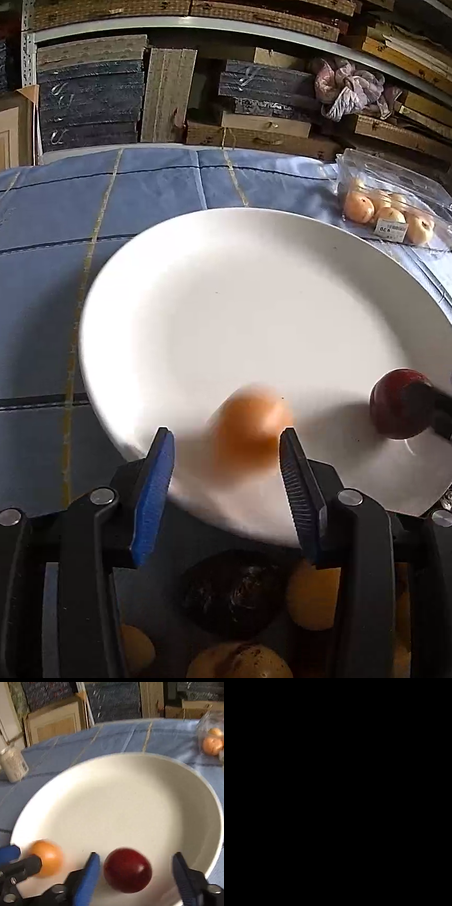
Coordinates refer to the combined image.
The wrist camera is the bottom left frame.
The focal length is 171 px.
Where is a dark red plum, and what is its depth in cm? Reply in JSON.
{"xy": [127, 870], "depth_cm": 12.6}
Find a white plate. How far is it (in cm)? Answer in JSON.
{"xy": [166, 786], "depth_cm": 23.6}
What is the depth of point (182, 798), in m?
0.213
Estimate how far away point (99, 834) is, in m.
0.206
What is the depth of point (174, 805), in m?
0.216
